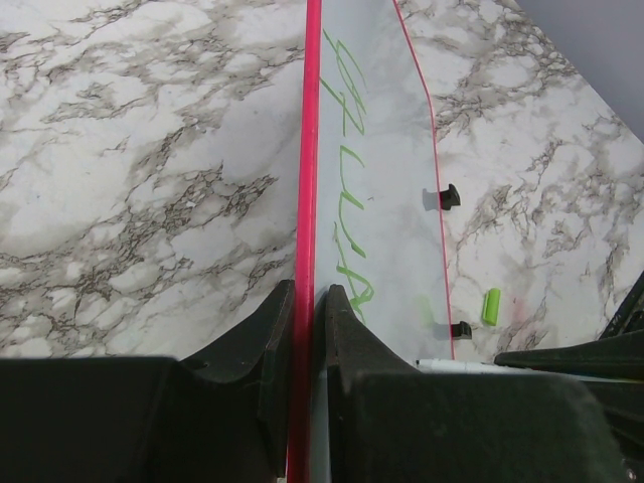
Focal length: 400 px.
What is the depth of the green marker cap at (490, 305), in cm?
45.6
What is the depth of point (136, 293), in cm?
33.2
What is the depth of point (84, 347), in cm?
30.8
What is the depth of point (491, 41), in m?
0.594
